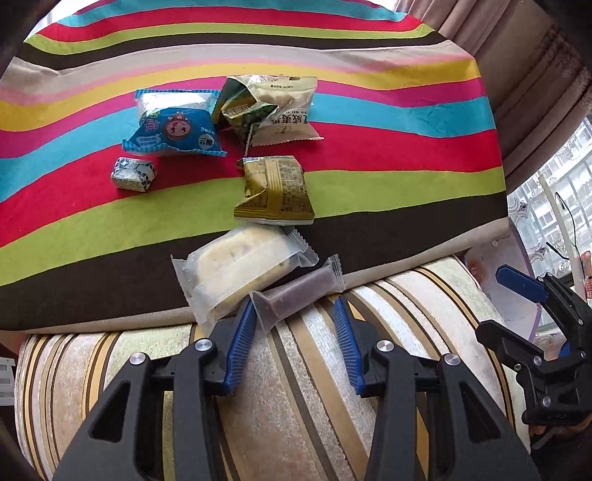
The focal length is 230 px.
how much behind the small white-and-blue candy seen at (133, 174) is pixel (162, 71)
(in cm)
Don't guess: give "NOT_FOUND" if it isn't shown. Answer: About 7.2 centimeters.
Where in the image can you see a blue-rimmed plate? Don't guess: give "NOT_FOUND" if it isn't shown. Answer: NOT_FOUND
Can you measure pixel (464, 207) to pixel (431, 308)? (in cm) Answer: About 18.8 centimeters.
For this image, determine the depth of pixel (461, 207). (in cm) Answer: About 23.1 centimeters.
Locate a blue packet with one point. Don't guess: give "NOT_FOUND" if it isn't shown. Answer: (174, 126)
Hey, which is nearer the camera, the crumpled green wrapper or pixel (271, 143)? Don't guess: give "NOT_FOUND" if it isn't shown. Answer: The crumpled green wrapper.
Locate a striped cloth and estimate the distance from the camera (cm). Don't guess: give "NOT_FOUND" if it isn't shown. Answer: (370, 122), 24.2 centimeters
